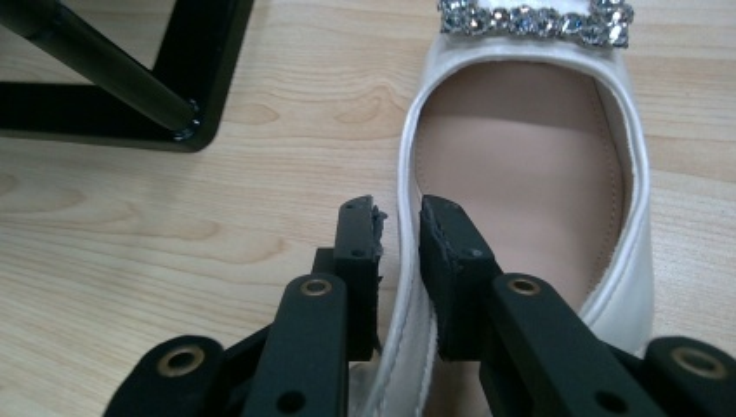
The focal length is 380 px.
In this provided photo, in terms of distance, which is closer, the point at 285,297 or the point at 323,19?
the point at 285,297

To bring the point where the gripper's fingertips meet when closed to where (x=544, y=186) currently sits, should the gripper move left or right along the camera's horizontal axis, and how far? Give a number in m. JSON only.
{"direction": "right", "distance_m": 0.053}

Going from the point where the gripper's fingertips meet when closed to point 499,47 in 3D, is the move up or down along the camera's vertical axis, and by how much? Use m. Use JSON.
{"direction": "up", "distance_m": 0.056}

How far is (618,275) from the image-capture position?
0.09m

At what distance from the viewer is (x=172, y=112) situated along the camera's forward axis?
0.533ft

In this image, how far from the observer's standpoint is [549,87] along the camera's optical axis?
0.14 meters

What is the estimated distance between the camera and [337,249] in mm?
80

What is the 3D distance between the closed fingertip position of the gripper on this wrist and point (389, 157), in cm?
5.5

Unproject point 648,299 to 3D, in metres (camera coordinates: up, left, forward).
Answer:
(-0.028, -0.085, 0.113)

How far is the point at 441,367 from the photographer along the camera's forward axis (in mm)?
132

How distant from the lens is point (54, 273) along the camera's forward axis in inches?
7.30

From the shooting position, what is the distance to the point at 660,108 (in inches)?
5.56

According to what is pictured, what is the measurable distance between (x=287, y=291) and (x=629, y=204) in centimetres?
10.7

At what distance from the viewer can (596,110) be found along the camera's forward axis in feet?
0.43

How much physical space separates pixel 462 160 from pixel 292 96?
0.09 meters

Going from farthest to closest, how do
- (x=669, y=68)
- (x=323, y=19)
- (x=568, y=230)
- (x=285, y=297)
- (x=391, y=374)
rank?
(x=323, y=19) → (x=669, y=68) → (x=568, y=230) → (x=391, y=374) → (x=285, y=297)

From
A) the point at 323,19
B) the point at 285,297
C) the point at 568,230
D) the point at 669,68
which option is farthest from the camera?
the point at 323,19

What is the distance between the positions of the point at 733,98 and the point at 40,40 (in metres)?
0.23

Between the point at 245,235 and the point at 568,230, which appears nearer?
the point at 568,230

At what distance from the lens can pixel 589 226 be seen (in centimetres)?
12.1

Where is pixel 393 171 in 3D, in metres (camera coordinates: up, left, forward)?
(0.015, -0.011, 0.158)

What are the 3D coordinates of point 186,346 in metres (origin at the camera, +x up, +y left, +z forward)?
(-0.021, 0.028, 0.058)

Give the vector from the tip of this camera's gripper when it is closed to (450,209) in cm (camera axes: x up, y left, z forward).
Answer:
(0.6, -1.3, -1.5)

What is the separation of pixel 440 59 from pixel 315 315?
0.326 ft

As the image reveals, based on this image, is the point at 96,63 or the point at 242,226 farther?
the point at 242,226

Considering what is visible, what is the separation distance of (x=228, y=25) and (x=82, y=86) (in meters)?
0.09

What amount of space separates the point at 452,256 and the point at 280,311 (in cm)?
3.5
